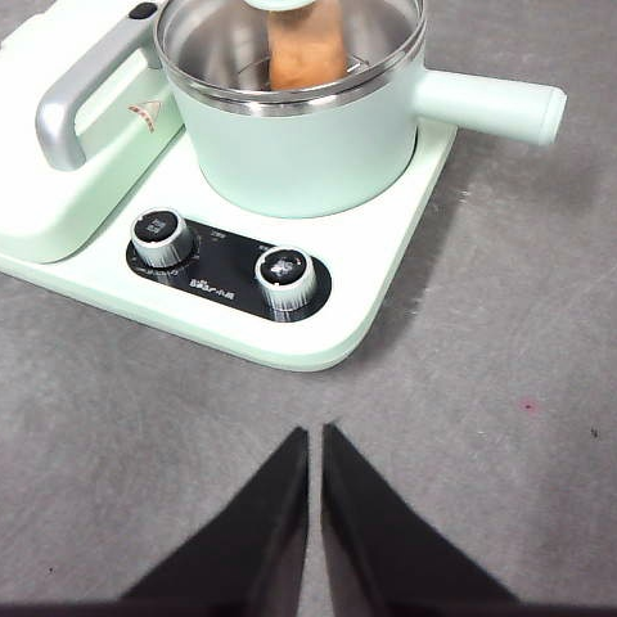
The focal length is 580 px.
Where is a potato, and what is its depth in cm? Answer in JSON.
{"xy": [305, 53], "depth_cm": 33.5}
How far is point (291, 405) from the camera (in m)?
0.358
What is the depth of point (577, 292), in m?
0.384
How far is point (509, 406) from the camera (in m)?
0.344
